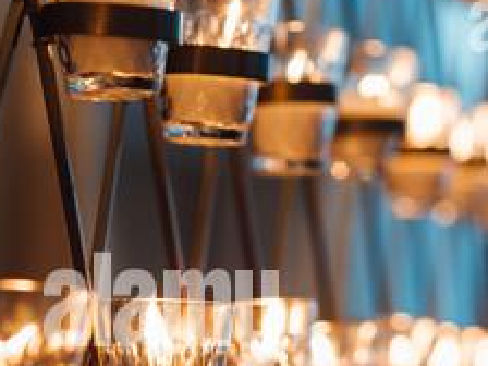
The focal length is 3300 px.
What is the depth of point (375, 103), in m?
1.516
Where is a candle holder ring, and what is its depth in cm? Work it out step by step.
Position in the image: (107, 22)
Opposite edges: (33, 20), (179, 25)
Apparent size = √((179 − 33)² + (25 − 20)²) = 146 px
Actual size ≈ 5.2 cm
Distance from the camera = focal length × actual size / apparent size = 3300 × 5.2 / 146 = 117.5 cm
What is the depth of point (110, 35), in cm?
117.4
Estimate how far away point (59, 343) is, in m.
1.145
